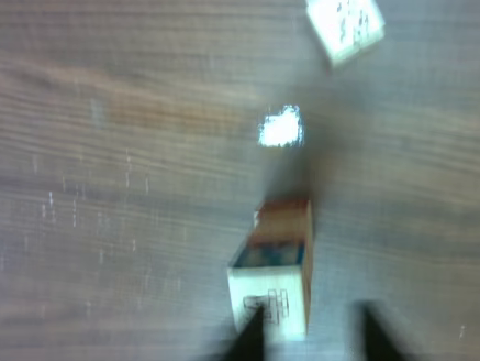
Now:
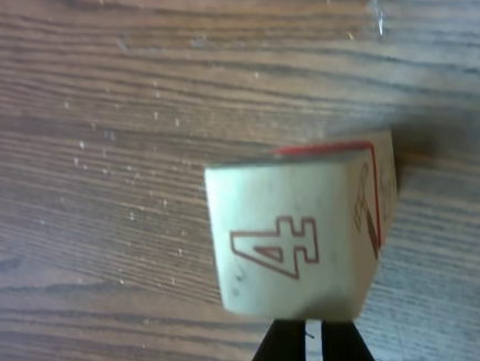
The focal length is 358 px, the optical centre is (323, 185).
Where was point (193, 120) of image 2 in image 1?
[162, 182]
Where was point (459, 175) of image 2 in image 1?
[352, 226]
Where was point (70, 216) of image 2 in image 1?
[37, 253]
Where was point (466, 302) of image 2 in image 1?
[355, 302]
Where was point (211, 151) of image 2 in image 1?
[176, 205]
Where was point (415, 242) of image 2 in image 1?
[325, 267]
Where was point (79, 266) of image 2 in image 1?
[44, 295]
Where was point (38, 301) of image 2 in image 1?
out of view
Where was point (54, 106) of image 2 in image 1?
[22, 161]
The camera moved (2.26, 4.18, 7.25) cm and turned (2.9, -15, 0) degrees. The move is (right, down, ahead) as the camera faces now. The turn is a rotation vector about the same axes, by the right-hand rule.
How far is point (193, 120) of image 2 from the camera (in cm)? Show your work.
Match in image 1: (162, 182)
Lens distortion: small
Corrected for the turn = (162, 182) rotated by (-2.9, 15, 0) degrees = (265, 200)
Disparity in y = 200 − 120 = 80 px
Pixels from centre = 200 − 185 = 15 px
Depth = (focal length × move down − pixels from centre × move ahead) ÷ disparity = (358 × 4.18 − 15 × 7.25) ÷ 80 = (1496.44 − 108.75) ÷ 80 = 1387.69 ÷ 80 = 17.3 cm
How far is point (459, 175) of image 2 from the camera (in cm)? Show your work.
Match in image 1: (352, 226)
Lens distortion: small
Corrected for the turn = (352, 226) rotated by (-2.9, 15, 0) degrees = (451, 248)
Disparity in y = 248 − 175 = 73 px
Pixels from centre = 248 − 185 = 63 px
Depth = (focal length × move down − pixels from centre × move ahead) ÷ disparity = (358 × 4.18 − 63 × 7.25) ÷ 73 = (1496.44 − 456.75) ÷ 73 = 1039.69 ÷ 73 = 14.2 cm
